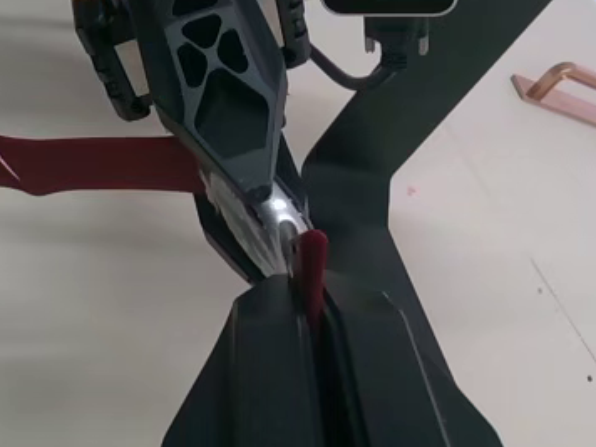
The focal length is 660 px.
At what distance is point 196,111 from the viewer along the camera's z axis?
0.134 metres

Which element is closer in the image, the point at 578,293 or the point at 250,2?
the point at 250,2

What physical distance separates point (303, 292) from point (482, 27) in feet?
0.693

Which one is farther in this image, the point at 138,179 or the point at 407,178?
the point at 407,178

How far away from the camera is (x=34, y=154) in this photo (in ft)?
0.503

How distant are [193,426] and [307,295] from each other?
0.023m

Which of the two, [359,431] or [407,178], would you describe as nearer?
[359,431]

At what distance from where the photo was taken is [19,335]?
0.206m

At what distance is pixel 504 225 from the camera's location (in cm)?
40.3

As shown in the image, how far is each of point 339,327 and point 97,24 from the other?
0.126m

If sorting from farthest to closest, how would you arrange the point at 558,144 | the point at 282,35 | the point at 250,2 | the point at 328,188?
the point at 558,144 > the point at 328,188 > the point at 282,35 > the point at 250,2

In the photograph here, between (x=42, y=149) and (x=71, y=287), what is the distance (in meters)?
0.087

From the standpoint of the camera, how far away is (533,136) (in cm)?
50.0

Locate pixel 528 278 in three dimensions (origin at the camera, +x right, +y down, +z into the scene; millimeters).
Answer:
(127, 31, 380)

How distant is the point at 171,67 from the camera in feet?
0.449

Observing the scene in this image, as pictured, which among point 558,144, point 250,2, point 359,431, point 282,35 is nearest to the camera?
point 359,431

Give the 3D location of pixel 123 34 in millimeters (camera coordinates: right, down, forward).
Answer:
(-47, -50, 171)

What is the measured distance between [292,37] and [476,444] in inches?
5.52

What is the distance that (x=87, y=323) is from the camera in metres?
0.221

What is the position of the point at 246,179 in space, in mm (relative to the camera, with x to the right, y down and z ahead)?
(-10, -8, 127)

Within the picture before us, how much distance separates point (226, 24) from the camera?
0.457ft

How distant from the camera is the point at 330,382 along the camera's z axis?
0.072m

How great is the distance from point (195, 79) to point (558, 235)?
0.344 meters
